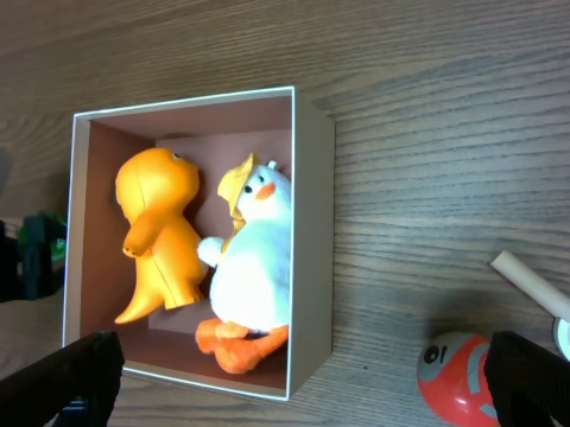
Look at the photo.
With pixel columns counted from the left edge, is the centre column minus the red toy's column positive or negative?
Negative
If the image were flipped top to bottom before planning, on which side, left or right, would the red toy appear?
Right
